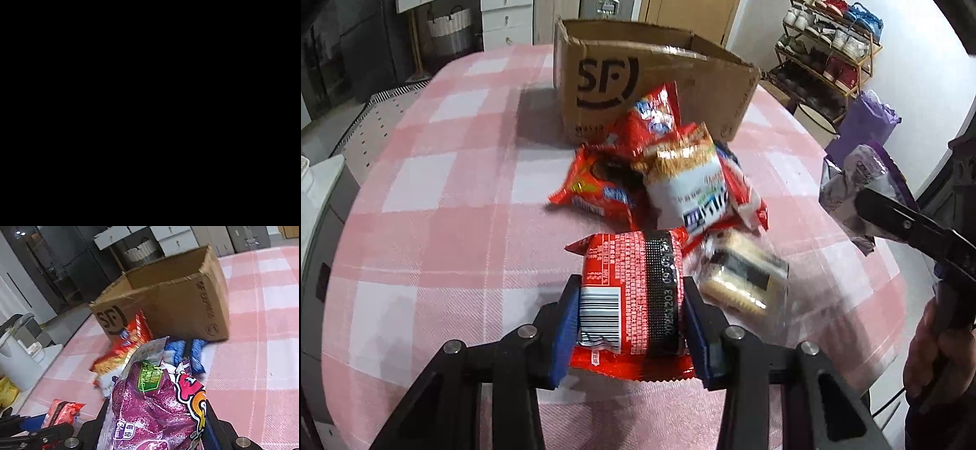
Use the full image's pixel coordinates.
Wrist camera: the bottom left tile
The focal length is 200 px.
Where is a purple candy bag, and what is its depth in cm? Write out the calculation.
Location: (150, 419)
Edge pixels: (107, 414), (206, 411)
Apparent size = sqrt((206 - 107)^2 + (414 - 411)^2) = 99 px
Actual size ≈ 5.1 cm
Depth = focal length * actual size / apparent size = 200 * 5.1 / 99 = 10.3 cm
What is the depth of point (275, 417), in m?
0.17
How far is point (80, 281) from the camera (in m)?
2.74
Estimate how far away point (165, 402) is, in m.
0.10
